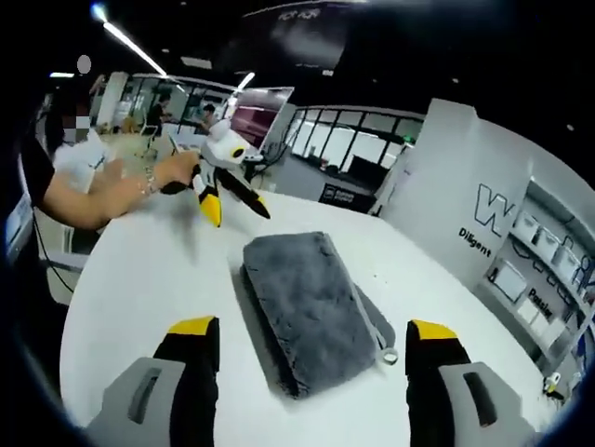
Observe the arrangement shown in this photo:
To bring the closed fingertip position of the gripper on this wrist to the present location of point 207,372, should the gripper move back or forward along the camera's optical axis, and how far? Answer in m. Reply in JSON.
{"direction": "back", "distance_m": 0.069}

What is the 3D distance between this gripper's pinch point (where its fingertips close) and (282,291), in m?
0.104

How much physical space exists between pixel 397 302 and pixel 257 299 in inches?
12.21

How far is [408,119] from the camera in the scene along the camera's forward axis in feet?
9.847

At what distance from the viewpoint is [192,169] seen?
0.303 meters

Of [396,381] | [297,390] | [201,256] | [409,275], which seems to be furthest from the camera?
[409,275]

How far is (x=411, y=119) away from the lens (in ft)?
9.706

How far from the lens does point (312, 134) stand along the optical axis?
5.380m

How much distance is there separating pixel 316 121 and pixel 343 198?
13.308ft

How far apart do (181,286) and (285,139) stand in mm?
6976

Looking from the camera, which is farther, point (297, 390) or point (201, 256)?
point (201, 256)

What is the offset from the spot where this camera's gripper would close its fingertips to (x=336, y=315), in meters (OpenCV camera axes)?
(0.022, 0.043, 0.089)

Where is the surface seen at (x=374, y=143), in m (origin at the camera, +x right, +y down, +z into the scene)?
(1.389, -1.860, 3.696)

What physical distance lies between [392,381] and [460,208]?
257.8 centimetres

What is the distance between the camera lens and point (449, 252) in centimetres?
205.9

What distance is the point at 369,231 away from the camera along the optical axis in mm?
790

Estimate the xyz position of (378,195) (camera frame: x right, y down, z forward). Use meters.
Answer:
(0.948, -0.498, 2.499)

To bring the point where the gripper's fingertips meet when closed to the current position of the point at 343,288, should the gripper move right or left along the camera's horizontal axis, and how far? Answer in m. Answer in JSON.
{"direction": "right", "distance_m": 0.034}

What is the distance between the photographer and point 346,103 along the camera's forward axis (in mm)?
4142

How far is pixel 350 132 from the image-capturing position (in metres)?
4.263

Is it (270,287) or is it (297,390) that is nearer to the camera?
(297,390)

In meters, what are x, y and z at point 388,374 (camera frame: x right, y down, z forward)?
(0.115, 0.205, 0.211)

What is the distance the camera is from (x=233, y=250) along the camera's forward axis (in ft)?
1.118

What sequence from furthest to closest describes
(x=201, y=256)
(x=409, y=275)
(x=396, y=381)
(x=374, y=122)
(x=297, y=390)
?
(x=374, y=122)
(x=409, y=275)
(x=201, y=256)
(x=396, y=381)
(x=297, y=390)

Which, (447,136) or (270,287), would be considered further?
(447,136)

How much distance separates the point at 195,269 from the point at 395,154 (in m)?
3.873

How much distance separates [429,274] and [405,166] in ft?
7.466
